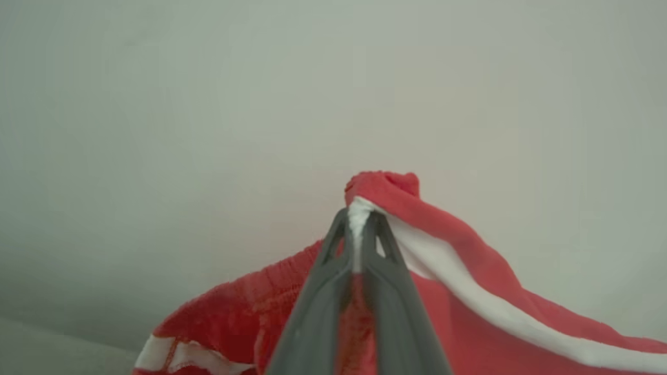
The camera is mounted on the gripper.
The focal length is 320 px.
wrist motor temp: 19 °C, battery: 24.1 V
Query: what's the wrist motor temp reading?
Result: 19 °C
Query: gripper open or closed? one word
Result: Closed
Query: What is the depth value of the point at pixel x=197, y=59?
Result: 23.7cm
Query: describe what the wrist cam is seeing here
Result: Grey gripper fingers are pinching a piece of red fabric with white stripes, likely a garment. The cloth is bunched up at the fingertips and spreads down to both sides. Behind it is a plain, pale greenish-grey surface.
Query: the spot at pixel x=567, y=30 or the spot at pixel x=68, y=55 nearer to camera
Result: the spot at pixel x=68, y=55
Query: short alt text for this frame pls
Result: Gripper pinching red fabric with white stripes
